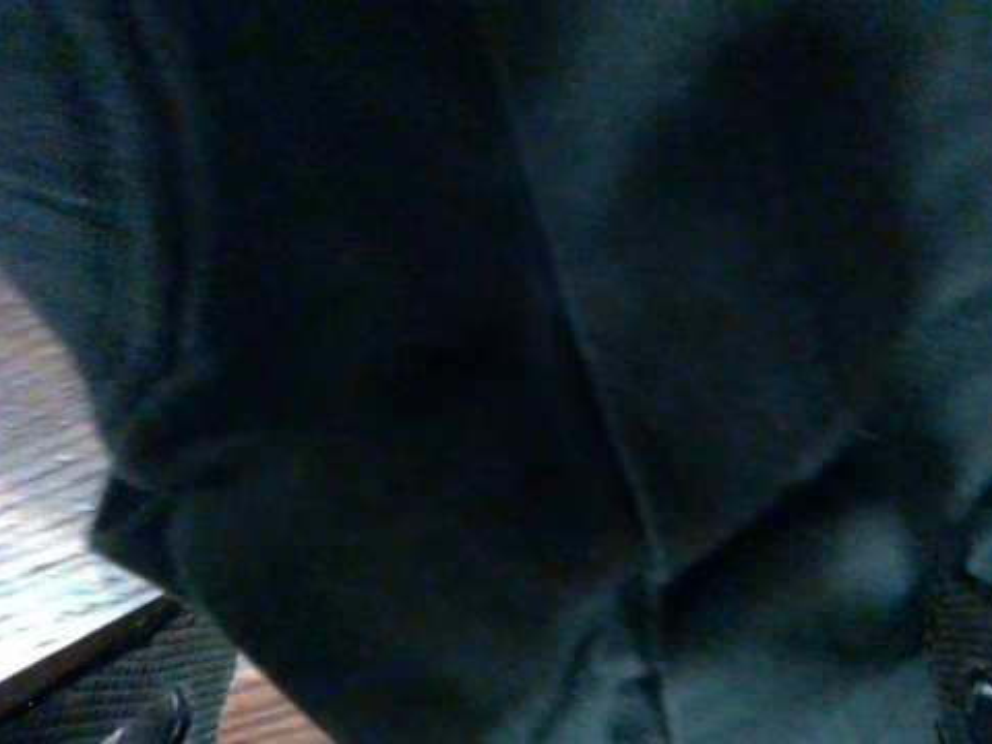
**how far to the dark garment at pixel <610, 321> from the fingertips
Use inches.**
The Euclidean distance from the gripper fingertips to the dark garment at pixel <610, 321> is 1.8 in.

